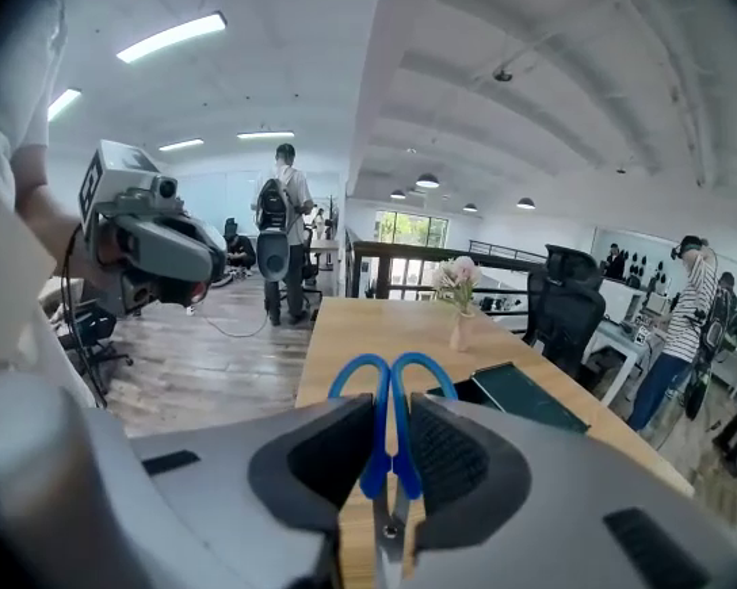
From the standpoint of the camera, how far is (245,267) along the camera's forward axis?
394.4 cm

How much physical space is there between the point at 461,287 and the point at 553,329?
736 mm

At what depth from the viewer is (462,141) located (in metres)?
3.891

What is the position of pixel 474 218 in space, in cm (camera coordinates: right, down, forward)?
(346.9, -254.2, 597.8)

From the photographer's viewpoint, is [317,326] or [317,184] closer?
[317,326]

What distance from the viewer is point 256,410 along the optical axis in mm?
1186

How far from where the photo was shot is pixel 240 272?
145.73 inches

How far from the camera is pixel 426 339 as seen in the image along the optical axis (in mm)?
680

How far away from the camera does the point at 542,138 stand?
279.5cm

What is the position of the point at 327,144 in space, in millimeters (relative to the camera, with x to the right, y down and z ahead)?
(-1096, -3695, 4402)

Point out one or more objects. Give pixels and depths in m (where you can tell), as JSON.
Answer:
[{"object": "office chair", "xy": [562, 306], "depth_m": 0.731}, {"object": "scissors", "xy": [390, 421]}]

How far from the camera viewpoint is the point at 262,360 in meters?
1.651

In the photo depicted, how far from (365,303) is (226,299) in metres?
2.721

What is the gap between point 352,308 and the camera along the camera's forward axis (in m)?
0.888

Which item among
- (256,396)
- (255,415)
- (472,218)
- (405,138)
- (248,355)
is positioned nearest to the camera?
(255,415)

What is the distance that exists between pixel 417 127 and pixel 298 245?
4.069m

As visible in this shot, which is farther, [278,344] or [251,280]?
[251,280]

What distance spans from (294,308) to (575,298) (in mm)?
2388
